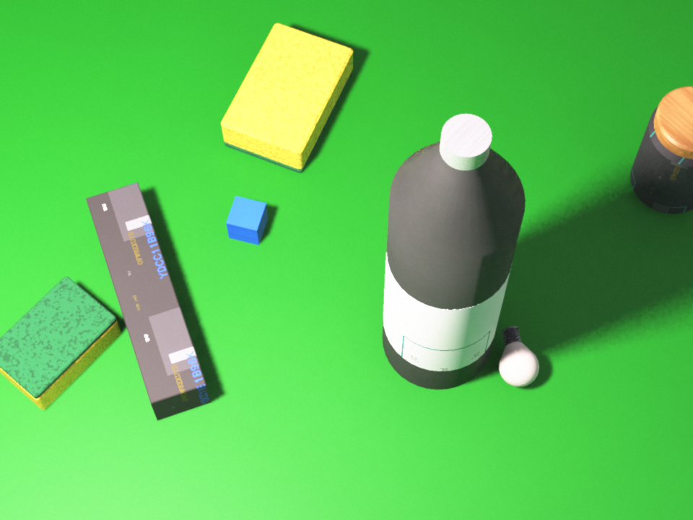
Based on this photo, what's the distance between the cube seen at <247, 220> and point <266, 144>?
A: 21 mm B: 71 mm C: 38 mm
B
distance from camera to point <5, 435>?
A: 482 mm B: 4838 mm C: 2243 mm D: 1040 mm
D
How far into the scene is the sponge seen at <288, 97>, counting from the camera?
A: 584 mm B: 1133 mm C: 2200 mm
B
